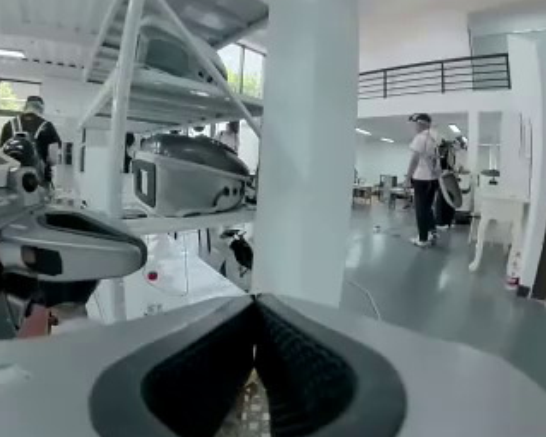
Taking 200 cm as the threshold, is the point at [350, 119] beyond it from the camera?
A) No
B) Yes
A)

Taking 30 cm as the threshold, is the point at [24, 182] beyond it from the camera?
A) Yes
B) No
B)

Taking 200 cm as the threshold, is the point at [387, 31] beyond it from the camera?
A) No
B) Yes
B)

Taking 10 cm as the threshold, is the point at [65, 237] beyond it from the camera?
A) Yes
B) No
A)

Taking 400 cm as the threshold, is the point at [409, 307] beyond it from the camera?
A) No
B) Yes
A)

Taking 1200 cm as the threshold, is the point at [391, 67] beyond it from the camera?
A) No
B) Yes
A)

